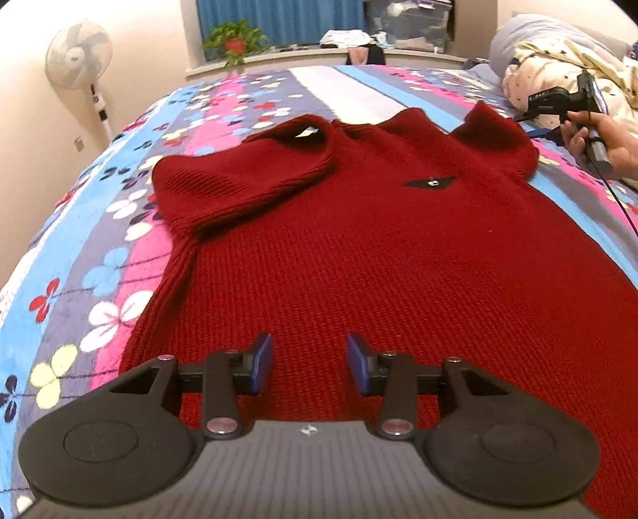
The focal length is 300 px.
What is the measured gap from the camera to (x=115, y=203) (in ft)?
1.257

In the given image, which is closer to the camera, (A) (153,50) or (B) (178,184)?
(B) (178,184)

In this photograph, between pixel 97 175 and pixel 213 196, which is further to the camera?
pixel 97 175

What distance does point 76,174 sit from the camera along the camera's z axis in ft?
4.411

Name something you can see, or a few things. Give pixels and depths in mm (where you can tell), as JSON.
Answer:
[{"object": "potted plant", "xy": [233, 42], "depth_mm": 1519}, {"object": "dark red knitted sweater", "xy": [379, 256], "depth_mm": 250}, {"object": "bedspread", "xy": [100, 276], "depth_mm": 268}, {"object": "standing fan", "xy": [80, 56]}]

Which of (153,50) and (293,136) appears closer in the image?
(293,136)

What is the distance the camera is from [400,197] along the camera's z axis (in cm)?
31.0

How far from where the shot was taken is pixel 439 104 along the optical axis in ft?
2.285

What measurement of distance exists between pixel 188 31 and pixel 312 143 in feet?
6.149

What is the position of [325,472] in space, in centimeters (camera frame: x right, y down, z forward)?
(0.3, 3.9, 4.7)

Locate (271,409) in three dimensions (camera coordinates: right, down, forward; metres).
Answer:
(-0.024, 0.084, 0.161)

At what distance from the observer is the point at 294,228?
0.915 ft

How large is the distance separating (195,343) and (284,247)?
114 mm

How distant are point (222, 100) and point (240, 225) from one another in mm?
737

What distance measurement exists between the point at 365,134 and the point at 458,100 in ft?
2.052

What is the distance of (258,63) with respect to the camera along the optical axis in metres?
1.558

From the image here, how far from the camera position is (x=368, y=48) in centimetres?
153.5

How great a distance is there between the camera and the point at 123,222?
0.342 m
